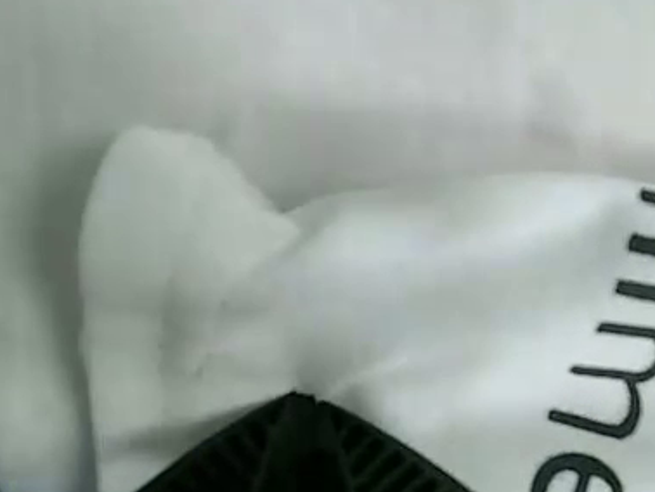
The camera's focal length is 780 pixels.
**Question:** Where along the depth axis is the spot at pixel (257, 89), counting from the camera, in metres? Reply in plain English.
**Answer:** From the viewpoint of this photo, the spot at pixel (257, 89) is 0.132 metres away.

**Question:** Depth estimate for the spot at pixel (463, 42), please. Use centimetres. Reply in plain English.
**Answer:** From where the picture was taken, the spot at pixel (463, 42) is about 13.4 centimetres away.

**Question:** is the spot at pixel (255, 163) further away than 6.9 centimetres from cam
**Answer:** Yes.

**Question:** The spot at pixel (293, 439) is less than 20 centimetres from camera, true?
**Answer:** Yes.

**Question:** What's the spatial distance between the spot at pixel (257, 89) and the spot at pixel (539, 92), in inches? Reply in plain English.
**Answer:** A string stretched from the spot at pixel (257, 89) to the spot at pixel (539, 92) would measure 1.9 inches.

